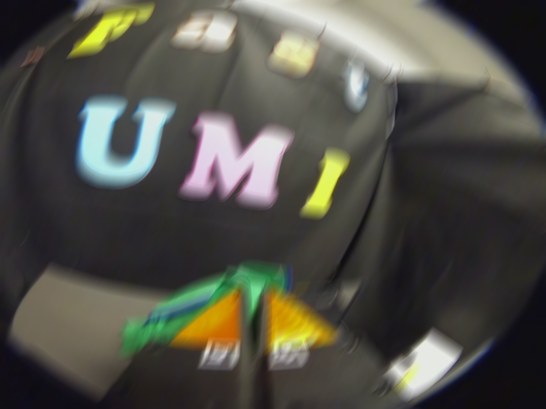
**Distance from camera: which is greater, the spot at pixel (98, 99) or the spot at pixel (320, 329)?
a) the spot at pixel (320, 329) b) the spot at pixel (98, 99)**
b) the spot at pixel (98, 99)

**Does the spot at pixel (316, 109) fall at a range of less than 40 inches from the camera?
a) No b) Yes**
b) Yes

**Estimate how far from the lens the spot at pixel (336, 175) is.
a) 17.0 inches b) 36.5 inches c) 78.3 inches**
b) 36.5 inches

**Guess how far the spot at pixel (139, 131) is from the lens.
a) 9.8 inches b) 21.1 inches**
b) 21.1 inches

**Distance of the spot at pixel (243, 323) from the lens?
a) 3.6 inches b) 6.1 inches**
a) 3.6 inches

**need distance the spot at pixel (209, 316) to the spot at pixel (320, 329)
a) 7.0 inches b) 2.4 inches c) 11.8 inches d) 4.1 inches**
b) 2.4 inches

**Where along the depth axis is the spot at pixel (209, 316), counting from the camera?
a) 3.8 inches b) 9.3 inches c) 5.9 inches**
a) 3.8 inches

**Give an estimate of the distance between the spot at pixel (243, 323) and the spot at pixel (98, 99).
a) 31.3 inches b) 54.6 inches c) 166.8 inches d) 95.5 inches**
a) 31.3 inches

